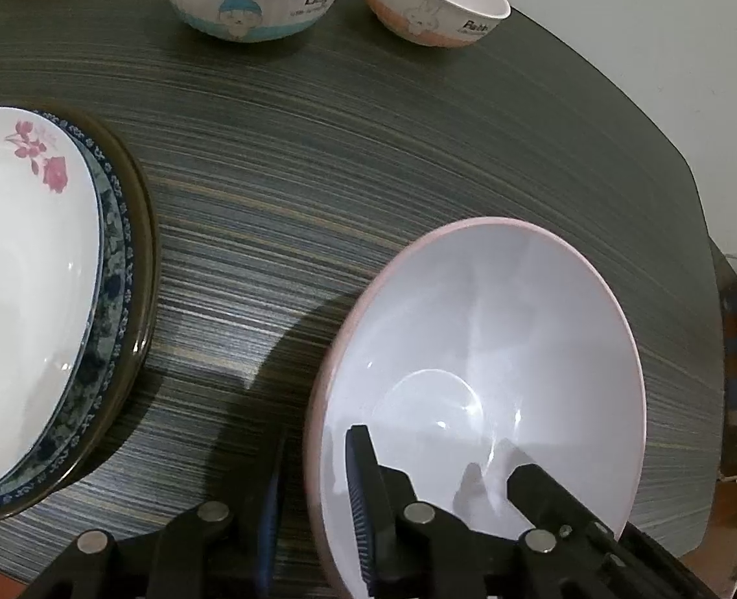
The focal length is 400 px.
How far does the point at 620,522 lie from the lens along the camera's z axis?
0.126 m

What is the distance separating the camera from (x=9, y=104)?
5.55 inches

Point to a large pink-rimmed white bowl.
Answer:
(489,361)

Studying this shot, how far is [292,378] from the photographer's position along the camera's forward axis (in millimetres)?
173

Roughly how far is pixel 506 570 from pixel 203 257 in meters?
0.165

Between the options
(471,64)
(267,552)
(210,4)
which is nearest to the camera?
(267,552)

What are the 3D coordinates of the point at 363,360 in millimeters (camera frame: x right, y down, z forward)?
(-2, 24, 157)

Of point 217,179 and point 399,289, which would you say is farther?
point 217,179

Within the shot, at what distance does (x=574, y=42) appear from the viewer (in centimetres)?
38.1

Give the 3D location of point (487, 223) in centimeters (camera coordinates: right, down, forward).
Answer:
(4.1, -2.6, 13.1)

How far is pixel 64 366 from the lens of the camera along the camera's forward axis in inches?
4.16

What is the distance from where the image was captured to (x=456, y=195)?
23.3 cm

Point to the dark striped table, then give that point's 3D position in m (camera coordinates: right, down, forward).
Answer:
(321, 154), at (-0.023, -0.078, 0.204)

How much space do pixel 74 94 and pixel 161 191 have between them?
9.2 centimetres

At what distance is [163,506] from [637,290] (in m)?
0.383

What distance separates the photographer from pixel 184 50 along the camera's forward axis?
0.189m

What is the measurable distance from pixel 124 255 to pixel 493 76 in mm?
305

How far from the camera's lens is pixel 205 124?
0.183 m
